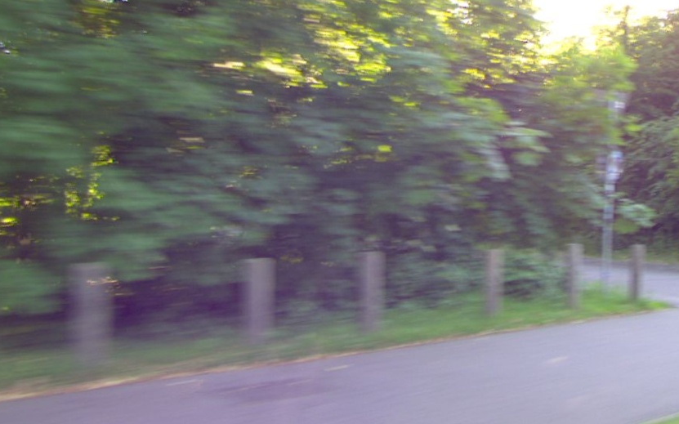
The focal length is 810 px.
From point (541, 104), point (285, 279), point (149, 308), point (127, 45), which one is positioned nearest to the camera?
point (127, 45)

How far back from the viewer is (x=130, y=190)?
264 inches

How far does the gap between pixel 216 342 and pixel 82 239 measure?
152cm

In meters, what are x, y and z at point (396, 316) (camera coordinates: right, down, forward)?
(0.66, 1.15, 9.27)

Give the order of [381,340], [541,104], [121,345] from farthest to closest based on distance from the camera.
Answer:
[541,104]
[381,340]
[121,345]

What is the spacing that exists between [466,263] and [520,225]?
109 cm

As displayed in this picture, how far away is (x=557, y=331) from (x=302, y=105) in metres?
3.76

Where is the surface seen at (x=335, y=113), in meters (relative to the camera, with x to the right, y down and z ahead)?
(-0.04, -1.05, 9.05)

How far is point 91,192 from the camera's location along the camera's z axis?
23.5ft

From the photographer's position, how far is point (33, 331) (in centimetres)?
742

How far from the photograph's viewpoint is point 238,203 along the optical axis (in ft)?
25.4

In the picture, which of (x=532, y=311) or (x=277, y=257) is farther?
(x=532, y=311)

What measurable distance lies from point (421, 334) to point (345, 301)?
152cm

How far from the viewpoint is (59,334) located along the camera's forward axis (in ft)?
24.0

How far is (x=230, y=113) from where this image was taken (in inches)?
326

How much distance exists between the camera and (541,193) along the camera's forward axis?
12092mm

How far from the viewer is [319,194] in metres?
9.23

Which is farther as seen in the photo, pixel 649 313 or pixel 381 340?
pixel 649 313

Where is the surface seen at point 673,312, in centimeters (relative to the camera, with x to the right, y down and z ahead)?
(448, 130, 1064)

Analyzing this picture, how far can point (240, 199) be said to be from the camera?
894 cm

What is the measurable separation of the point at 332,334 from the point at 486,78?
239 inches

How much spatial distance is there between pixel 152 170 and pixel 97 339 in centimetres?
204

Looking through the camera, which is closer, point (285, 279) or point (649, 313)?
point (285, 279)
